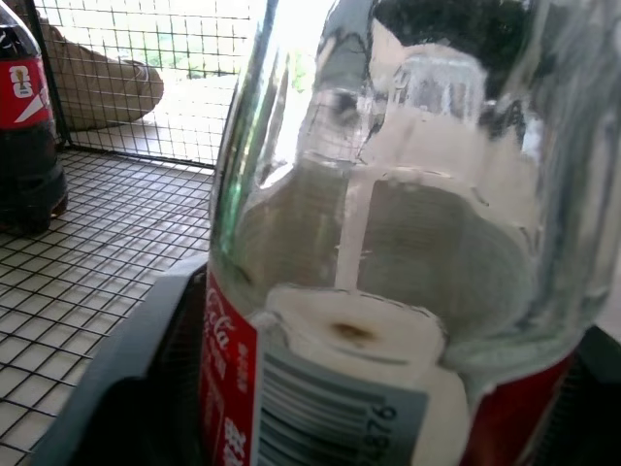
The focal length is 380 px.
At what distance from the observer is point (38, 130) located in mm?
211

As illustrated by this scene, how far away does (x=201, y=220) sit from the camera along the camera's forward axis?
26.6cm

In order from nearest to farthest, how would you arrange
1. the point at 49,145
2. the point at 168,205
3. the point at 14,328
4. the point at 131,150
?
the point at 14,328
the point at 49,145
the point at 168,205
the point at 131,150

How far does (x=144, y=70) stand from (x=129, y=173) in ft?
0.567

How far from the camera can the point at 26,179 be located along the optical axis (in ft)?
0.707

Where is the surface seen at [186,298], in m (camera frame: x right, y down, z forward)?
(-0.023, 0.012, 0.070)

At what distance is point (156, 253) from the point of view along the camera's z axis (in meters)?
0.228

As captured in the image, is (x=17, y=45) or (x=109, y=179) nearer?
(x=17, y=45)

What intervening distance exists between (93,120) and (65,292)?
0.896 ft

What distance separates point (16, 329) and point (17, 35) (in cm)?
15.1

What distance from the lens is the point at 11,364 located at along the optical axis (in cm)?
15.2

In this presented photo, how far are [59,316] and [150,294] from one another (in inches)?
5.57

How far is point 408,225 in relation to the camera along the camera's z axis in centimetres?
6.1

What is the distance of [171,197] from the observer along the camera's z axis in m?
0.294

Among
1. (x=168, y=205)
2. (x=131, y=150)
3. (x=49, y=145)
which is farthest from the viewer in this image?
(x=131, y=150)

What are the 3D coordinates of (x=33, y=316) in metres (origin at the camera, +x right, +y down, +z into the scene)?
(-0.129, 0.039, 0.176)

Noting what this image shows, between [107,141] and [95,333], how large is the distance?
27.5 cm

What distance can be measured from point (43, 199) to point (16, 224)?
0.022 metres

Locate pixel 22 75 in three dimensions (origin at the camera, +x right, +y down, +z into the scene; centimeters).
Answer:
(-15.1, -8.2, 19.8)

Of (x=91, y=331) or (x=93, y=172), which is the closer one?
(x=91, y=331)

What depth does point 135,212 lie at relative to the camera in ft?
0.884

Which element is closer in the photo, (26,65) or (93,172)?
(26,65)

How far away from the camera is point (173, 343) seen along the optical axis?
64mm
